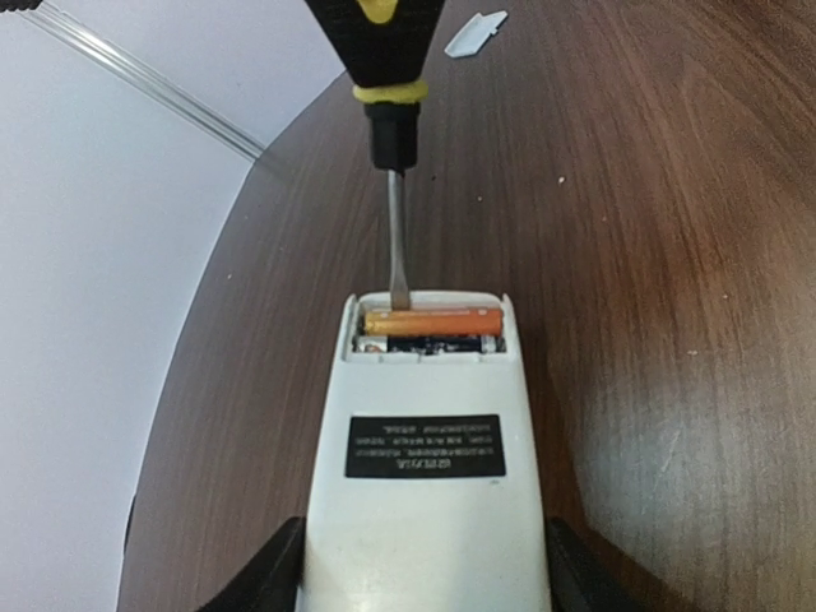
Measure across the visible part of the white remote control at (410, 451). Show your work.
Physical size ≈ 5.2 cm
Edge pixels: (316, 451), (534, 451)
Apparent size = 534 - 316 = 218 px
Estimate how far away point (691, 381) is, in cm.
9.4
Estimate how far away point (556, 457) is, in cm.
11.3
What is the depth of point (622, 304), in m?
0.12
